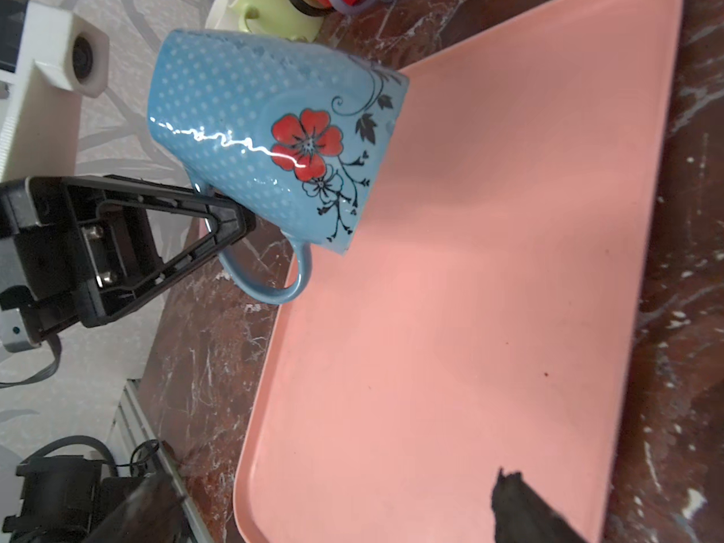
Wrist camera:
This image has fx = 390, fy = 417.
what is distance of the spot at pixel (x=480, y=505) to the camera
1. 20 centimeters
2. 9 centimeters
1

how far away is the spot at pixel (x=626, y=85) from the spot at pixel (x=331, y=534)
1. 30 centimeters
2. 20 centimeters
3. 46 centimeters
1

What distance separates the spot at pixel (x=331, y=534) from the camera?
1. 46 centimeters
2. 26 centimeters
2

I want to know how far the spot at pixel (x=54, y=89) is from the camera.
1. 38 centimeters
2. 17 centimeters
2

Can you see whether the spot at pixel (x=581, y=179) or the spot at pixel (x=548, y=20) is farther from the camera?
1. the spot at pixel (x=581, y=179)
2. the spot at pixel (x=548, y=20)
2

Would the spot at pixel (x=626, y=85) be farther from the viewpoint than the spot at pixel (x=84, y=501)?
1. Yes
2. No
2

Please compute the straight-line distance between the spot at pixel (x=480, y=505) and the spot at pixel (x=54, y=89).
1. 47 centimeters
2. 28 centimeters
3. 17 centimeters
2

